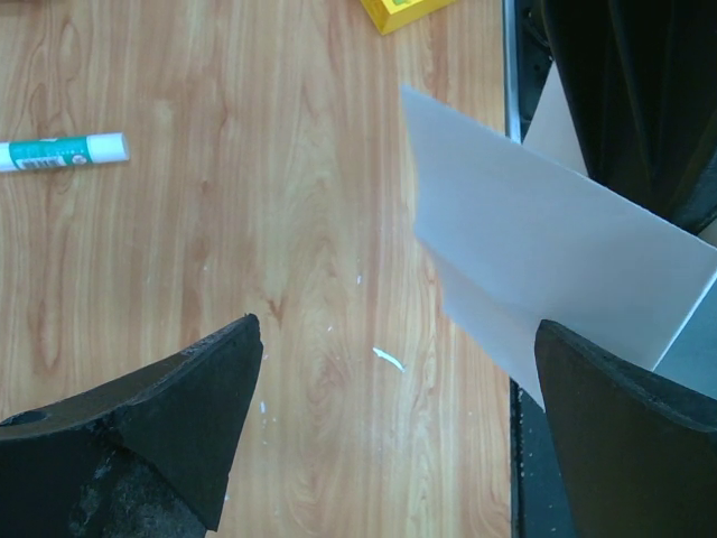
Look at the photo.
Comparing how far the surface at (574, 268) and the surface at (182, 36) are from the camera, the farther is the surface at (182, 36).
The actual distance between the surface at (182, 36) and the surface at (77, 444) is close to 40.4 centimeters.
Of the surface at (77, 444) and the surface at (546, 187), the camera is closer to the surface at (77, 444).
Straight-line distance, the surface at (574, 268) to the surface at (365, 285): 29.0 centimeters.
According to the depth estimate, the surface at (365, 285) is 40.5 centimeters from the camera.
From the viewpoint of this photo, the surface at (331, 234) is 40.4 centimeters away.
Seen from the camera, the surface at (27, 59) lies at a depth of 37.5 centimeters.
